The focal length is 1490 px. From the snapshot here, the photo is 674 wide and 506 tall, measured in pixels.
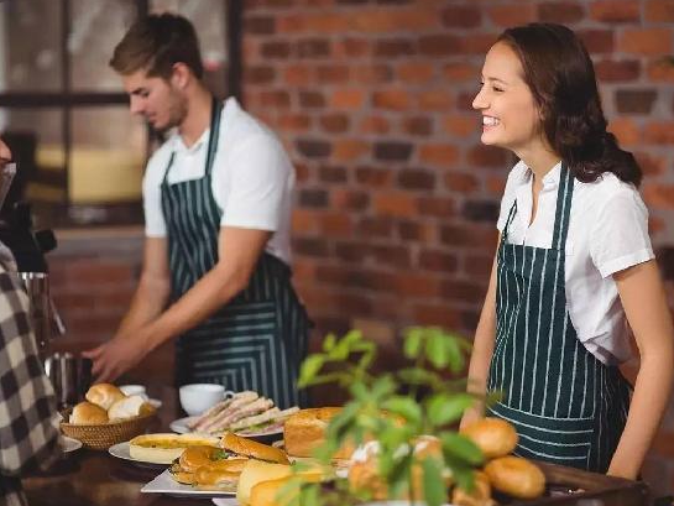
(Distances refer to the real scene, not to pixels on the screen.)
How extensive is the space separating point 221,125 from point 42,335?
877mm

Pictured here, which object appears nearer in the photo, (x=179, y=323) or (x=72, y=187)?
(x=179, y=323)

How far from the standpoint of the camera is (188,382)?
12.5ft

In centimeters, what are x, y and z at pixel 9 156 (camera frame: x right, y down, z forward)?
(-52, -15, 239)

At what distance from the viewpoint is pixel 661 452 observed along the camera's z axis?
3.98 meters

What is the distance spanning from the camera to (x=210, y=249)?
12.3ft

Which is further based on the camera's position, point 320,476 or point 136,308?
point 136,308

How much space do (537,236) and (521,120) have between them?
222 mm

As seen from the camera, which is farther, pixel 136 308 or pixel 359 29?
pixel 359 29

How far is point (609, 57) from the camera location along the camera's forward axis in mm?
3953

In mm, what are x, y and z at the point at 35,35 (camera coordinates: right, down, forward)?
(-1092, -788, 5404)

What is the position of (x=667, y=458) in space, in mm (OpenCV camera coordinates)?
(881, 548, 3971)

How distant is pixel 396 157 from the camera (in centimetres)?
469

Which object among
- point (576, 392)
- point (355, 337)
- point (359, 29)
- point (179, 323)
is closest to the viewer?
point (355, 337)

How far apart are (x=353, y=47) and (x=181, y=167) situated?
1.20 metres

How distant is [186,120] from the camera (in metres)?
3.73

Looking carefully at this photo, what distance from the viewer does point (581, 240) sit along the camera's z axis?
265cm

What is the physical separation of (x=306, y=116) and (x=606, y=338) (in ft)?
8.14

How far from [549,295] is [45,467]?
0.99 m

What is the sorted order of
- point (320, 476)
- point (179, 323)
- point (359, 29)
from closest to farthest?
point (320, 476) → point (179, 323) → point (359, 29)

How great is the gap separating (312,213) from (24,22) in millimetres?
1318

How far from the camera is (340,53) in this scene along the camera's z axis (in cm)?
485

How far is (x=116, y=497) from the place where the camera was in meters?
2.50
